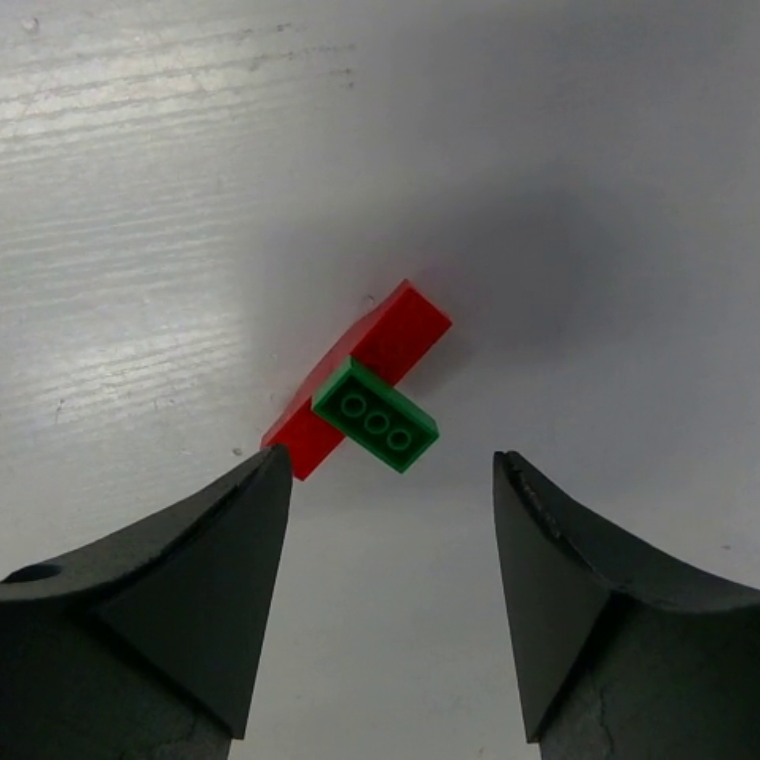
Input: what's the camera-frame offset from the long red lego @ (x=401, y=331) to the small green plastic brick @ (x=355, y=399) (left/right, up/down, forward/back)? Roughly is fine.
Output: 0.01 m to the left; 0.02 m down; 0.00 m forward
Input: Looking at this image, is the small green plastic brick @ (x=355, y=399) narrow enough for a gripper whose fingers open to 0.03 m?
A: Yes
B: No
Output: A
